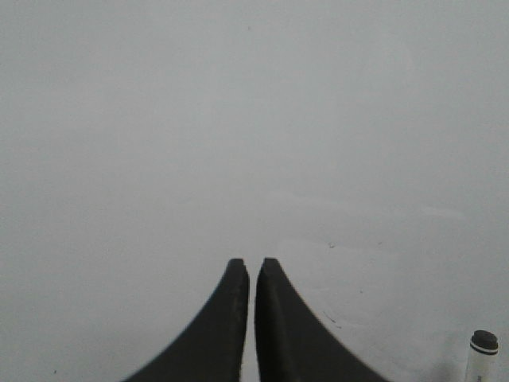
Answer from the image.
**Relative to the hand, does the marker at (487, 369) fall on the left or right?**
right

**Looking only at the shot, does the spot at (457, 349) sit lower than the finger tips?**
yes

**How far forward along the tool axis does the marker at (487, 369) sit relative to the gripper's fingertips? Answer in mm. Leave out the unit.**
103

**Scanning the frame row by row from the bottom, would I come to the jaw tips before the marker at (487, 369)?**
no

